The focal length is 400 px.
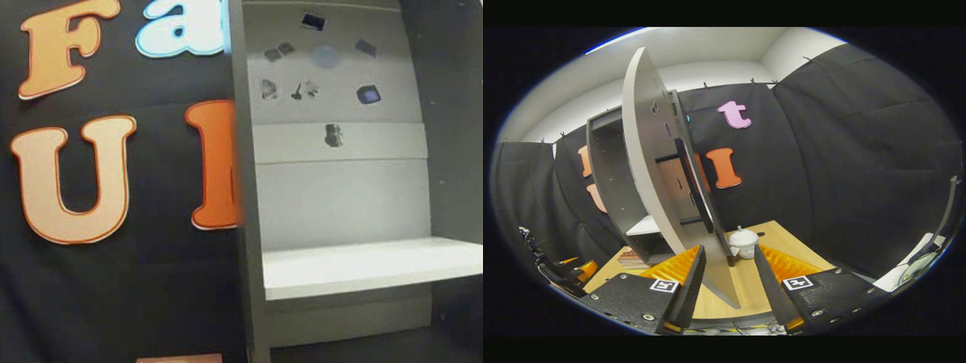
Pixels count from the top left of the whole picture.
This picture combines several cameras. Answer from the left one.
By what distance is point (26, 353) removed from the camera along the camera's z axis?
34.55 inches

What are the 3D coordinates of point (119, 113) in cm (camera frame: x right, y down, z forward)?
(-30.0, -19.9, 91.9)

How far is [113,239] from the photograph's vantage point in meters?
0.878

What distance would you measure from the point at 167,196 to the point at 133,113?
25.1 cm

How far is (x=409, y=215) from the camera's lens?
71.0 centimetres

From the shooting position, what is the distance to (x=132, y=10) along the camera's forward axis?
0.979m

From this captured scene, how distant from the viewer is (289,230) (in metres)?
0.700

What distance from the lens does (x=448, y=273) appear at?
0.399 meters

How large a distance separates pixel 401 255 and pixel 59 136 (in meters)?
0.829

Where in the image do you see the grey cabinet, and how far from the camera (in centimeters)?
(365,198), 71.1 centimeters

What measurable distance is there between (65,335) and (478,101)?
3.506 feet

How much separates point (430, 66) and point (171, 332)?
0.884 m

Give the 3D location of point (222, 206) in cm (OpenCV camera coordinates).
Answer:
(-4.3, 6.2, 87.9)

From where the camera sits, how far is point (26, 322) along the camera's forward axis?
2.900 feet

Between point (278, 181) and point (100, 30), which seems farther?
point (100, 30)

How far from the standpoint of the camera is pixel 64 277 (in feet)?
2.835

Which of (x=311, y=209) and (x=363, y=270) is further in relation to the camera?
(x=311, y=209)

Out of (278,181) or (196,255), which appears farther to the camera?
(196,255)
